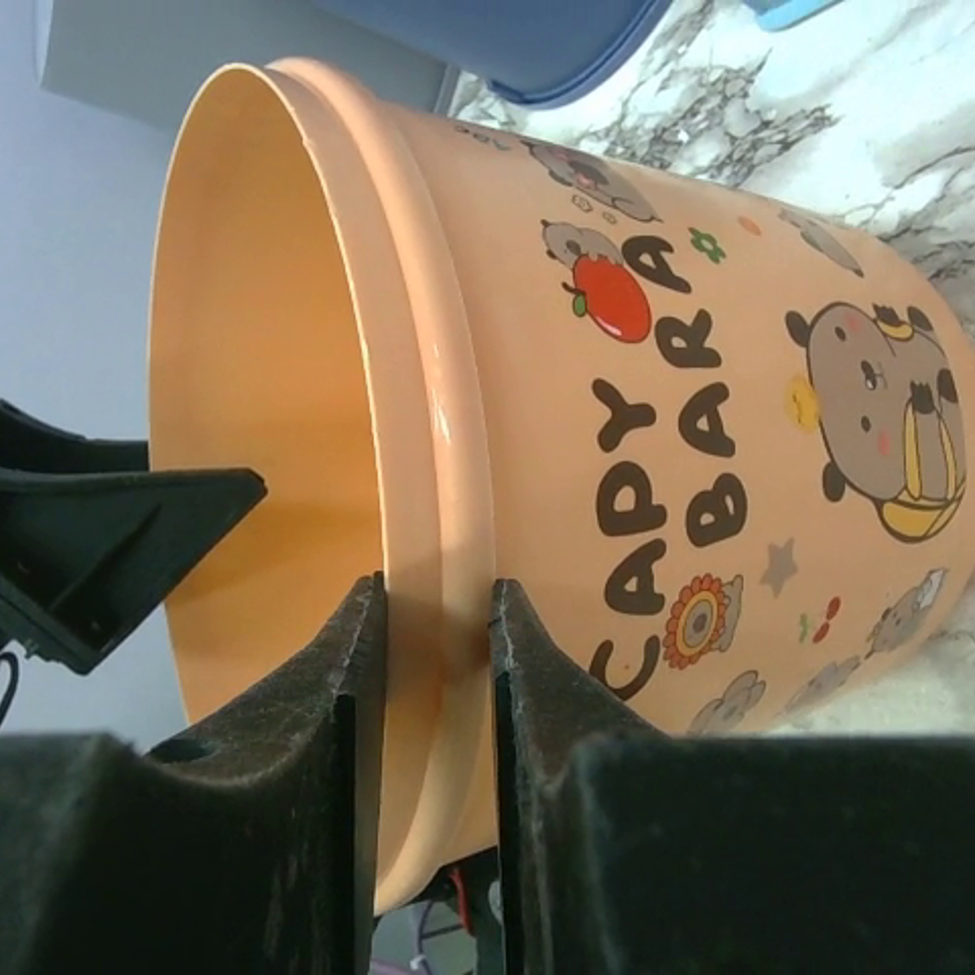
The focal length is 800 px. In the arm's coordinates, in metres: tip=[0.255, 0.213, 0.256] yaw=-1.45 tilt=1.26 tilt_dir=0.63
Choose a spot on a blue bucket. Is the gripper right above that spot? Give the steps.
Blue bucket: at (541, 51)
Where the gripper would land: (742, 589)
Error right in the image ≈ -0.208 m
Error up in the image ≈ 0.309 m
Image right, in the arm's axes = (cos(yaw), sin(yaw)) = (cos(-1.45), sin(-1.45)) = (0.121, -0.993)
Image up, in the arm's axes = (-sin(yaw), cos(yaw)) = (0.993, 0.121)
Move = error right × image right + error up × image up = -0.208 × (0.121, -0.993) + 0.309 × (0.993, 0.121) = (0.282, 0.244) m
Goal = tip + move = (0.255, 0.213) + (0.282, 0.244) = (0.537, 0.457) m
Length of the move = √(0.282² + 0.244²) = 0.373 m
Lined up (within 0.02 m)? 0.373 ≥ 0.02, so no
